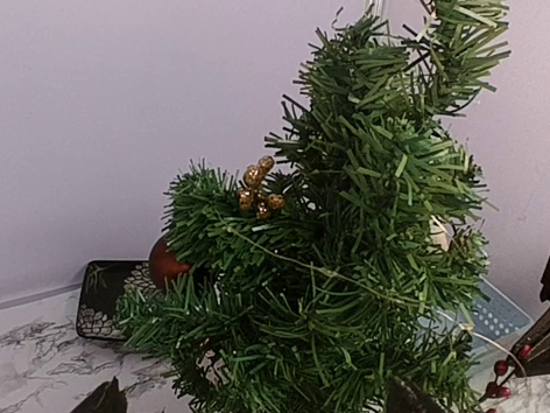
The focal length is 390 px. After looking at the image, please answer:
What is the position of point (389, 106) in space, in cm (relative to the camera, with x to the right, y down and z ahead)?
(4.8, -4.1, 15.6)

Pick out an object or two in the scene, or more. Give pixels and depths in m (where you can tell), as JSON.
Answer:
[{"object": "tree", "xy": [338, 261], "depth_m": 0.166}, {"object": "dark red ball", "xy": [166, 261]}, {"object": "black patterned tray", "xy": [111, 296]}]

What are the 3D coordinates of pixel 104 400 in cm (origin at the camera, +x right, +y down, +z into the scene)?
(-3.9, 4.6, 7.9)

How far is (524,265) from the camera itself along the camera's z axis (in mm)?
693

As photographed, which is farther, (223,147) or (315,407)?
(223,147)

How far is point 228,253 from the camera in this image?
188mm

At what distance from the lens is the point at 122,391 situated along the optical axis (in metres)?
0.428

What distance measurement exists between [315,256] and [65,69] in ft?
1.592

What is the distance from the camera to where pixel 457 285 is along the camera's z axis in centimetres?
15.3

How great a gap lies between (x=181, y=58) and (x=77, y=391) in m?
0.515

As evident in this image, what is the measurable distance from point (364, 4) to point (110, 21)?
59.2cm

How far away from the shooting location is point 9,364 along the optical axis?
0.413 metres

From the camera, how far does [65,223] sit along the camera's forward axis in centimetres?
56.9

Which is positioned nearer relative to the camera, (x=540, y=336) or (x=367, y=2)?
(x=540, y=336)

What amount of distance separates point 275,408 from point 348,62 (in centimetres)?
16.6

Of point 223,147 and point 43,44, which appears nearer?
point 43,44

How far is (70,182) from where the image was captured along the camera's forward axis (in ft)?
1.809

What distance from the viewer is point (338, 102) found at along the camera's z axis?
174mm
